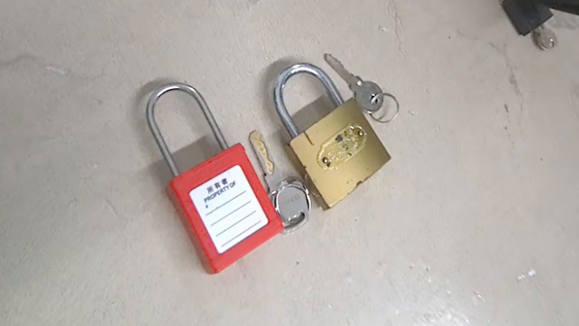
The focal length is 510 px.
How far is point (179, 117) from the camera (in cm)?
26.1
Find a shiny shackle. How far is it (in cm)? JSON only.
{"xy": [178, 86], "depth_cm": 26.1}
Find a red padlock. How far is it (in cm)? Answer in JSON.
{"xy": [219, 193], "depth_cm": 23.7}
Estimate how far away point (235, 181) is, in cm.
24.1
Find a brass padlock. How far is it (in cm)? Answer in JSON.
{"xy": [340, 149], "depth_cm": 27.0}
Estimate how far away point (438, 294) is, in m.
0.286
